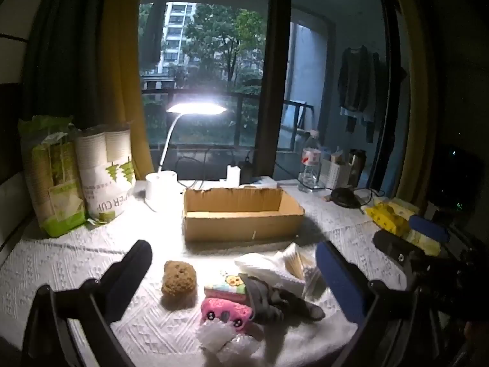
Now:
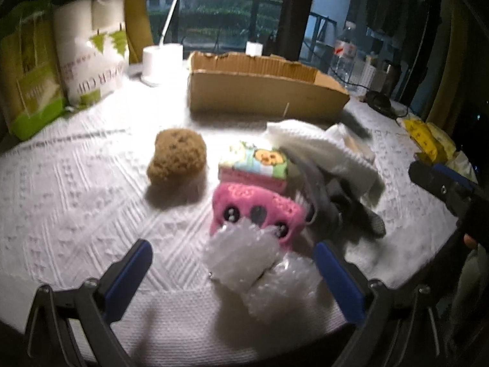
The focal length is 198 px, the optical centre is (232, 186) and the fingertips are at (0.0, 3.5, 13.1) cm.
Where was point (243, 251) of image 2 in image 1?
[214, 333]
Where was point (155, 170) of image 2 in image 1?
[166, 290]
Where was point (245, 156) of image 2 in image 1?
[220, 280]
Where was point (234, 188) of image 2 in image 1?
[212, 301]
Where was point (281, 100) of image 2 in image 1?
[249, 230]
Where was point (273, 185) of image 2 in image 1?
[237, 297]
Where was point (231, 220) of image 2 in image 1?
[210, 318]
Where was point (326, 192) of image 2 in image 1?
[267, 301]
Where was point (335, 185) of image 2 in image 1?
[276, 295]
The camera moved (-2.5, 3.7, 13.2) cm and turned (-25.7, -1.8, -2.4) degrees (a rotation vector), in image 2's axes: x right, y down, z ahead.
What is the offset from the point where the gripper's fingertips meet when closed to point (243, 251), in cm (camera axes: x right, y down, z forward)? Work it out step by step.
Same point in image 1: (214, 333)
Lens distortion: too large to triangulate
Depth ≈ 10.5 cm
Right of the camera ≈ 0.6 cm
Down from the camera ≈ 3.6 cm
From the fingertips = (right, down, depth) − fingertips = (0.6, 3.6, 10.5) − (0.0, 3.5, 13.1) = (0.6, 0.1, -2.6) cm
Would the fingertips close on that exact spot? yes
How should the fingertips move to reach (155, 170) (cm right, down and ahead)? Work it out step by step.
Same point in image 1: (166, 290)
Lens distortion: too large to triangulate
Depth ≈ 16.0 cm
Right of the camera ≈ -6.6 cm
Down from the camera ≈ -1.4 cm
From the fingertips = (right, down, depth) − fingertips = (-6.6, -1.4, 16.0) − (0.0, 3.5, 13.1) = (-6.6, -4.9, 2.9) cm
Would the fingertips close on that exact spot? no
